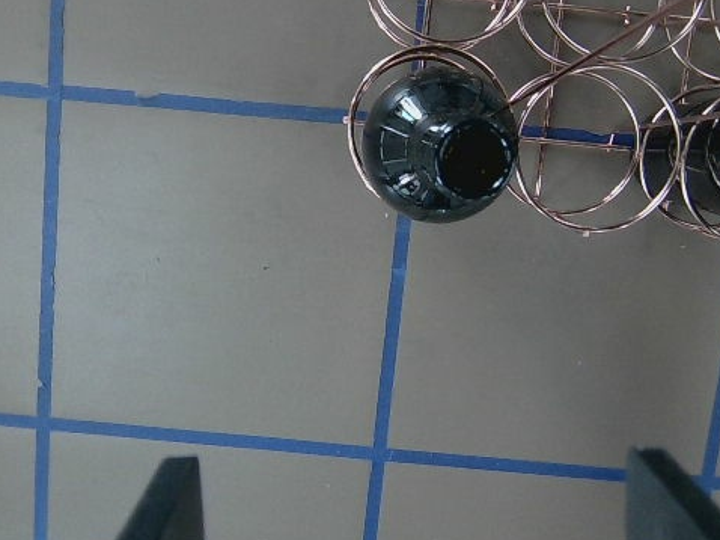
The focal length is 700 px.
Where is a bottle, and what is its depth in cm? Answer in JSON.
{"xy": [439, 148], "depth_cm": 22.0}
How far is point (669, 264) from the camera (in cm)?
48.3
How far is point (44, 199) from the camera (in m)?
0.483
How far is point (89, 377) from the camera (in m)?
0.500
